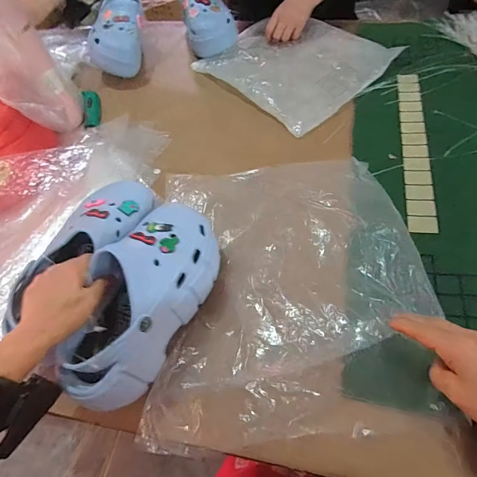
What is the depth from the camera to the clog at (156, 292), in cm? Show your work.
Edges: (195, 210), (74, 400)
True size across the view: about 26.7 cm
Apparent size = sqrt((195 - 74)^2 + (400 - 210)^2) = 225 px
Focal length: about 340 px
Distance from the camera = focal length * true size / apparent size = 340 * 26.7 / 225 = 40.3 cm
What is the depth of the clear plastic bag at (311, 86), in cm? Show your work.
Edges: (191, 64), (390, 64)
True size across the view: about 44.5 cm
Apparent size = 390 - 191 = 199 px
Distance from the camera = focal length * true size / apparent size = 340 * 44.5 / 199 = 76.0 cm
